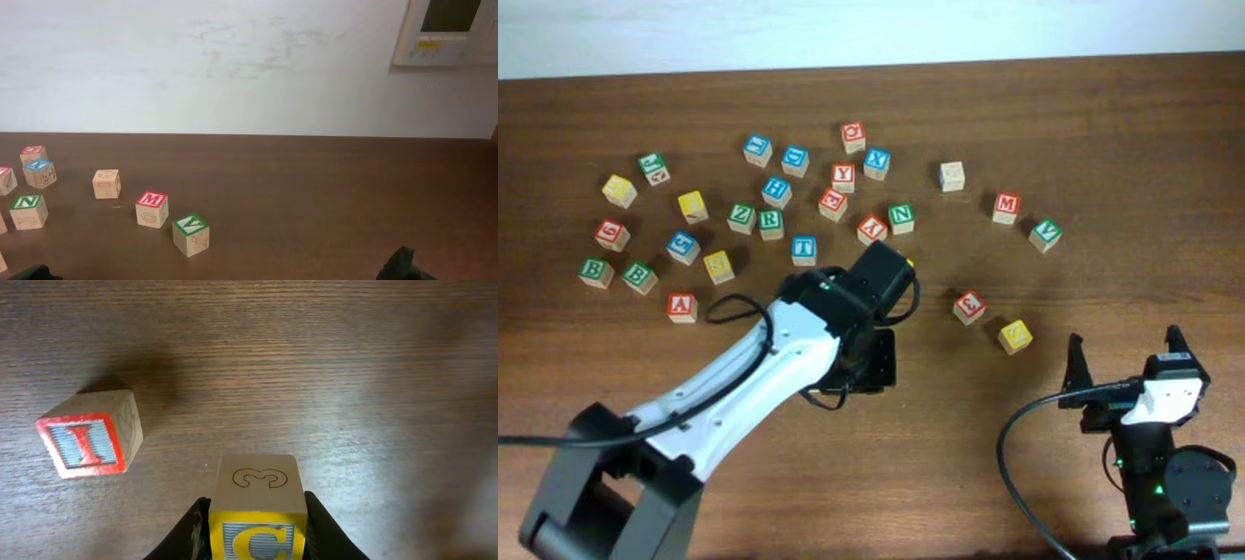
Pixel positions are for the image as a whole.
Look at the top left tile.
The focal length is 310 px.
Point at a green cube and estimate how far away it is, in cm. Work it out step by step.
Position in the image: (190, 234)
Endpoints: (183, 217), (199, 253)
Apparent span = √((199 − 183)² + (253 − 217)²) = 39 px
Actual span ≈ 4.2 cm
Depth = focal length × actual span / apparent span = 310 × 4.2 / 39 = 33.4 cm
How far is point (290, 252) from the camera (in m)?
0.339
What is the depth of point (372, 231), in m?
0.373
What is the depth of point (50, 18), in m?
0.525
